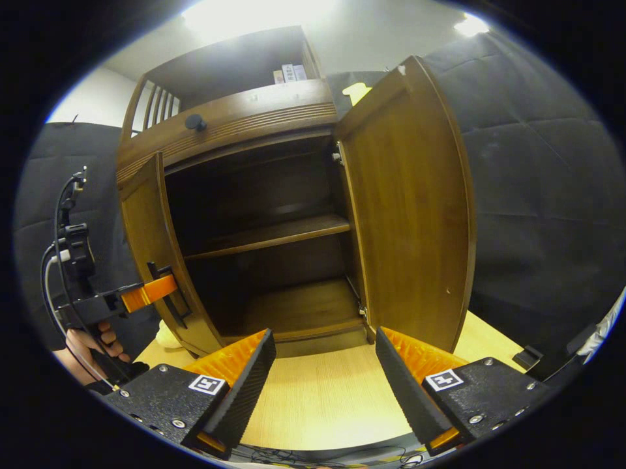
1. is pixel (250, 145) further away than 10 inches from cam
Yes.
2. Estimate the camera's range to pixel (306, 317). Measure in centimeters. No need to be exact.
56 centimeters.
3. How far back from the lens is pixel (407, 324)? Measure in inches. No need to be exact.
10 inches.
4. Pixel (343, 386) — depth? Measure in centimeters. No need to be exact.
36 centimeters.
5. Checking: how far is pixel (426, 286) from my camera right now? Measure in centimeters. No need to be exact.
20 centimeters.
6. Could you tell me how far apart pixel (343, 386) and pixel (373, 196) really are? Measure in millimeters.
475 millimeters.
